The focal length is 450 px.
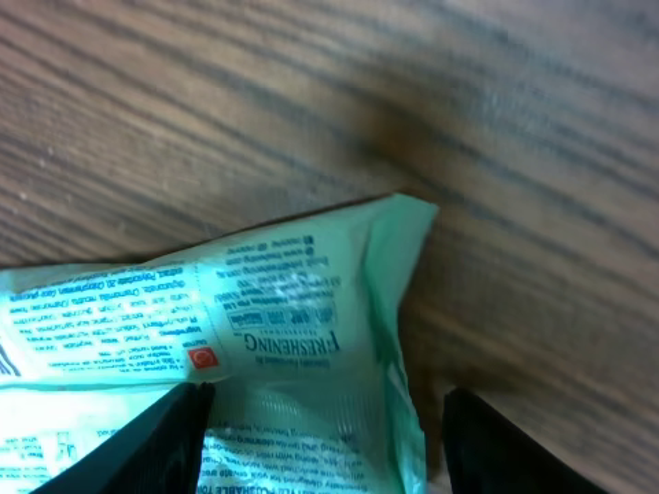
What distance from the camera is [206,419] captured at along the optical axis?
0.104 m

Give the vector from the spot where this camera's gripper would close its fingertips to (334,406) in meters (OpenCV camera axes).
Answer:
(0.002, 0.003, 0.008)

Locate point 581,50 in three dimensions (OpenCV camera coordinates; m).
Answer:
(0.049, -0.039, 0.086)

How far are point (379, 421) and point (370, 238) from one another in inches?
1.69

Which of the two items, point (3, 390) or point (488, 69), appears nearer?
point (488, 69)

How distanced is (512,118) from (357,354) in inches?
2.37

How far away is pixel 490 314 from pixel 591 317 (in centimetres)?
2.1

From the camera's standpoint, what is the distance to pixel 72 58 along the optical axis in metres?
0.103

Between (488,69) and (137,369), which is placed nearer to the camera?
(488,69)

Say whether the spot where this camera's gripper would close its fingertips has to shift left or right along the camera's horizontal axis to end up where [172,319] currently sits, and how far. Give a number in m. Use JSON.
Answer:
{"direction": "left", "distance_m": 0.036}

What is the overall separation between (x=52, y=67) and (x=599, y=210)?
5.01 inches

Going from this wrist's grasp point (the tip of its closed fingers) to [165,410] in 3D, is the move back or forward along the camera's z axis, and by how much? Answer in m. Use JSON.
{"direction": "back", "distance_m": 0.017}

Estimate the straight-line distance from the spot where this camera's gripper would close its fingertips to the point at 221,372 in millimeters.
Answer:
28

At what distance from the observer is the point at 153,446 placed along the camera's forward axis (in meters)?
0.069

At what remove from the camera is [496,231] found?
0.096 metres

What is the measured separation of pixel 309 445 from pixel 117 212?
2.89 inches

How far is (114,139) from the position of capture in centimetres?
10.6

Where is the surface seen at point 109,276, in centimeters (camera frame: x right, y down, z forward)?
(-5.3, 0.7, 10.7)

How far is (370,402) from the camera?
4.03 inches

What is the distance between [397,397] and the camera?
4.05 inches

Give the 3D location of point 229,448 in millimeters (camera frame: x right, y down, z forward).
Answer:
(-25, 50, 109)

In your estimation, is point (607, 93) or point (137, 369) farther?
point (137, 369)

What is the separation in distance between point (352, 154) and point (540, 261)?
0.047 m

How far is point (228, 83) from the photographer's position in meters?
0.099

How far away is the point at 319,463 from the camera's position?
0.347 ft
